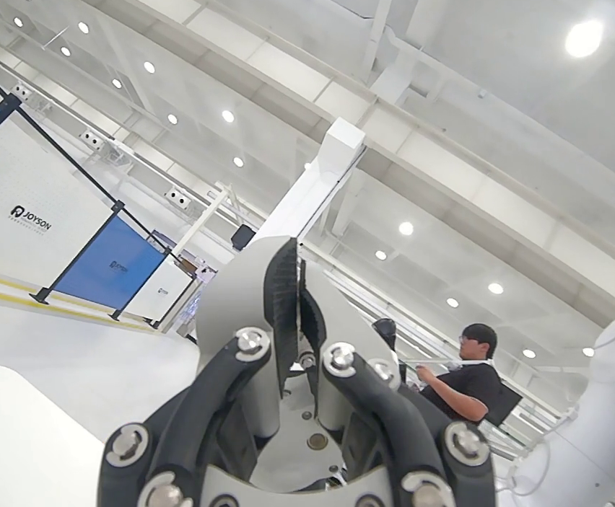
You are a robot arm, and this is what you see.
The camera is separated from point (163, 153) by 6.29 meters.
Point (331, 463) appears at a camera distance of 0.19 meters.
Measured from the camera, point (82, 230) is 3.05 meters away.
